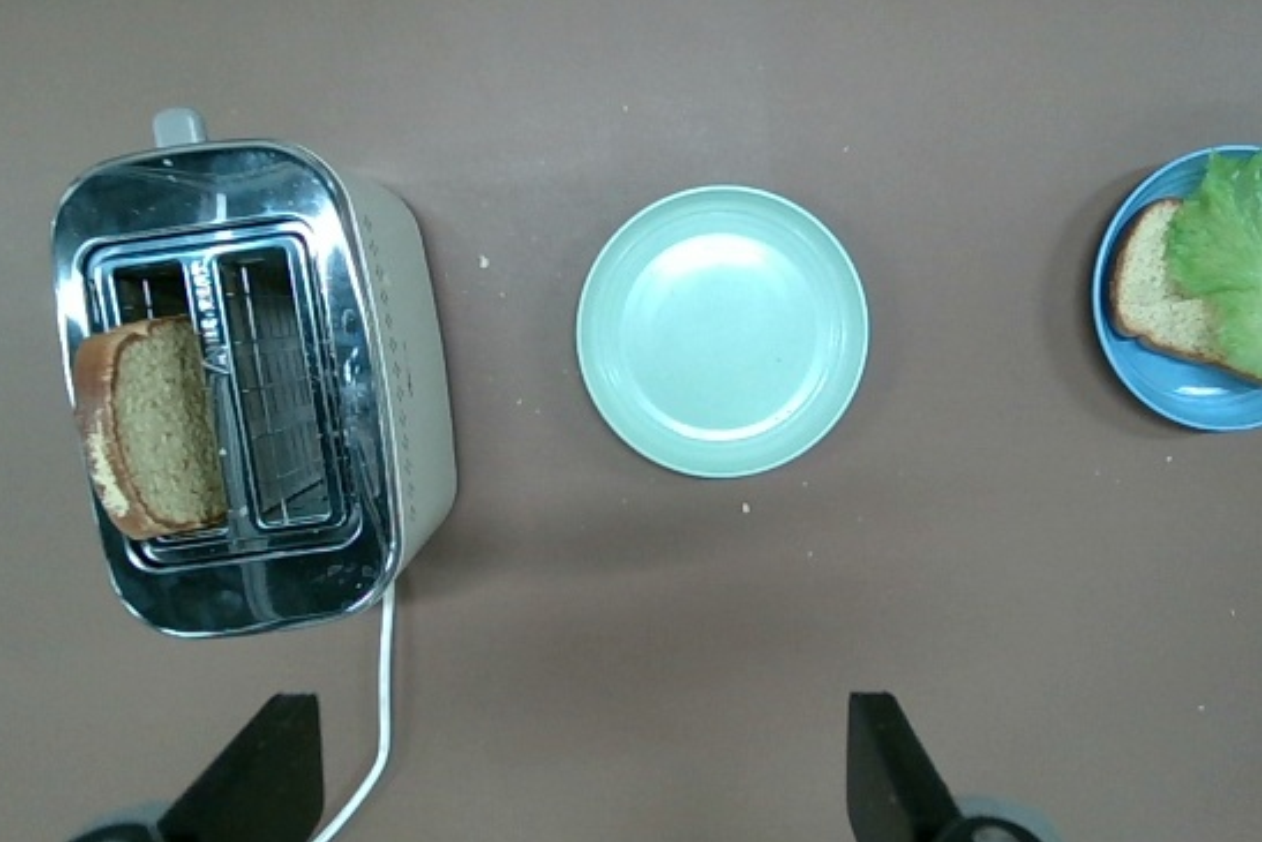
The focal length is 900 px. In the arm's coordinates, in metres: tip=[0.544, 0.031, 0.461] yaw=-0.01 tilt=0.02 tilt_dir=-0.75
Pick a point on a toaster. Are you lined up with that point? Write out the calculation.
Toaster: at (291, 261)
Spot straight below the gripper: (620, 398)
Error right in the image ≈ -0.157 m
Error up in the image ≈ 0.092 m
Image right, in the arm's axes = (cos(yaw), sin(yaw)) = (cos(-0.01), sin(-0.01)) = (1.000, -0.010)
Image up, in the arm's axes = (-sin(yaw), cos(yaw)) = (0.010, 1.000)
Move = error right × image right + error up × image up = -0.157 × (1.000, -0.010) + 0.092 × (0.010, 1.000) = (-0.156, 0.094) m
Goal = tip + move = (0.544, 0.031) + (-0.156, 0.094) = (0.388, 0.125) m
Length of the move = √((-0.156)² + 0.094²) = 0.182 m
Lined up (within 0.02 m)? 0.182 ≥ 0.02, so no
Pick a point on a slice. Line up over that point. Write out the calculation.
Slice: at (146, 427)
Spot straight below the gripper: (620, 398)
Error right in the image ≈ -0.220 m
Error up in the image ≈ 0.015 m (as if seen from straight overhead; perspective puts the point's pixel below the landing spot)
Image right, in the arm's axes = (cos(yaw), sin(yaw)) = (cos(-0.01), sin(-0.01)) = (1.000, -0.010)
Image up, in the arm's axes = (-sin(yaw), cos(yaw)) = (0.010, 1.000)
Move = error right × image right + error up × image up = -0.220 × (1.000, -0.010) + 0.015 × (0.010, 1.000) = (-0.220, 0.017) m
Goal = tip + move = (0.544, 0.031) + (-0.220, 0.017) = (0.324, 0.048) m
Length of the move = √((-0.220)² + 0.017²) = 0.221 m
Lined up before moving (within 0.02 m)? 0.221 ≥ 0.02, so no
